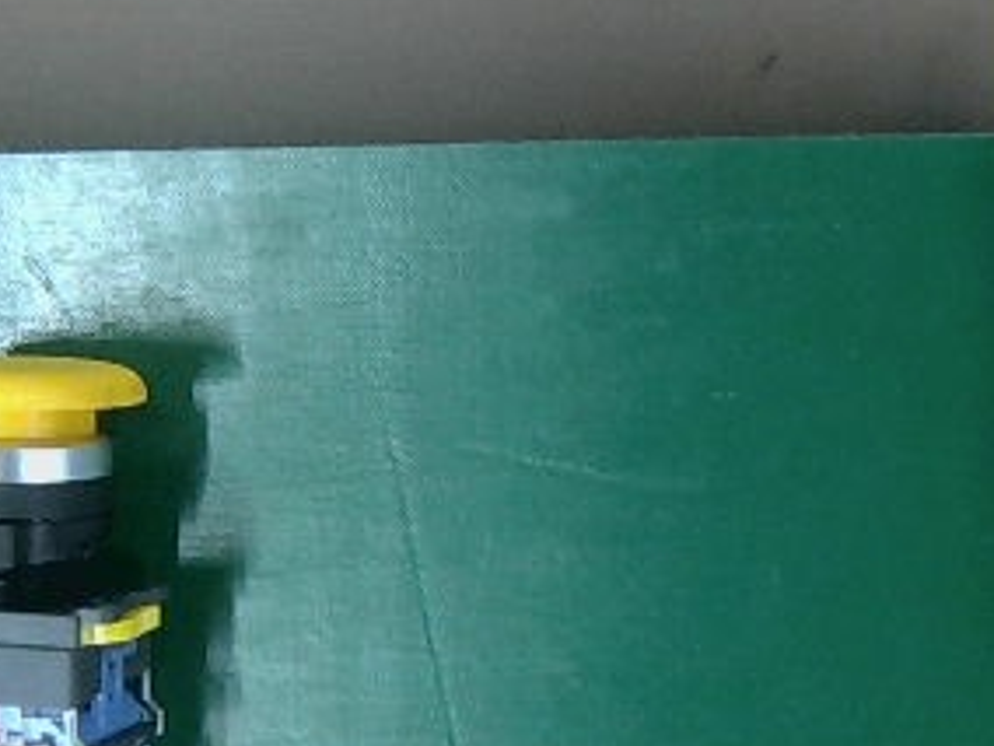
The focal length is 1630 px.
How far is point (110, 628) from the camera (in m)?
0.263
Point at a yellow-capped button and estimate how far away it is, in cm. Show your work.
Position in the image: (26, 401)
Endpoints: (15, 355), (15, 443)
Size in pixels = 443 - 355 = 88 px
Physical size ≈ 1.5 cm
Distance = focal length * physical size / size in pixels = 1630 * 1.5 / 88 = 27.8 cm
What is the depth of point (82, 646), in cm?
25.8
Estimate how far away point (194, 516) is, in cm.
28.1
